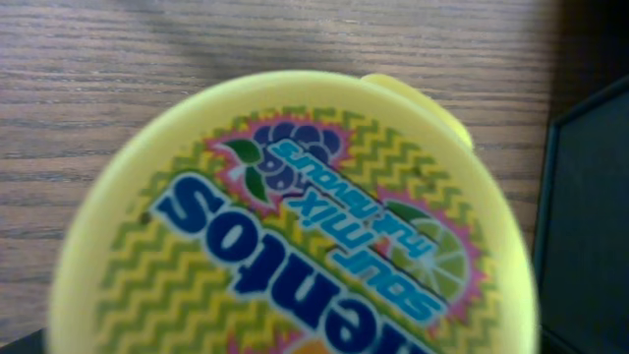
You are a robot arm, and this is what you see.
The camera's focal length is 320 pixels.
true distance the spot at column 421, row 82 to the spot at column 517, row 147 (m) = 0.06
distance from camera to the spot at column 494, row 43 (m) = 0.17
the spot at column 8, row 62 z-depth (m) = 0.13
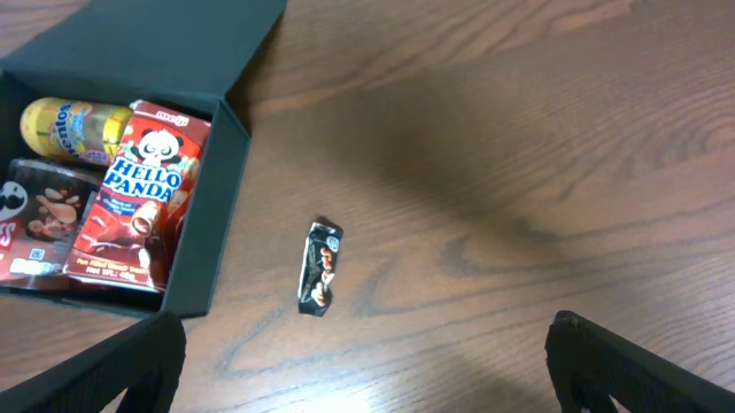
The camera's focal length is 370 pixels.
true distance the spot at column 314, row 249 to the spot at column 265, row 363 (m) = 0.11
distance from camera to the spot at column 285, row 382 (m) = 0.33
the spot at column 408, row 231 z-depth (m) = 0.37
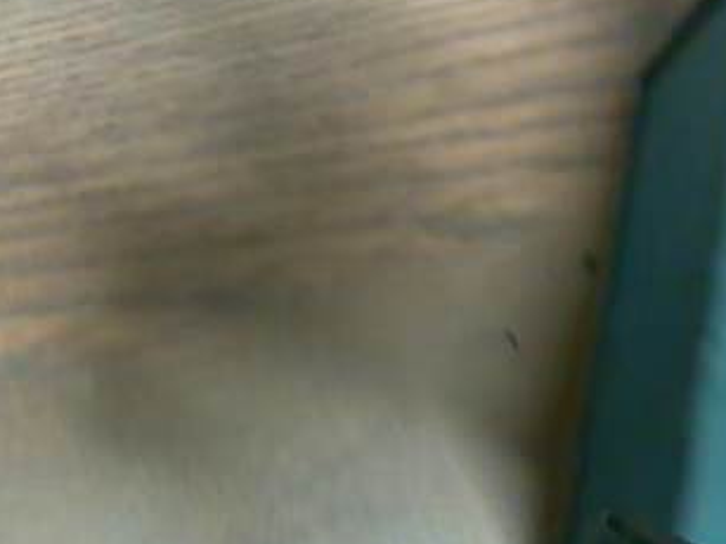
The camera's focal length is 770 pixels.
true distance the spot at column 670, row 476 to the spot at column 698, row 294 (m) = 0.04
distance from camera to the spot at column 684, row 296 (m) = 0.19
the spot at column 698, row 294 z-depth (m) = 0.19
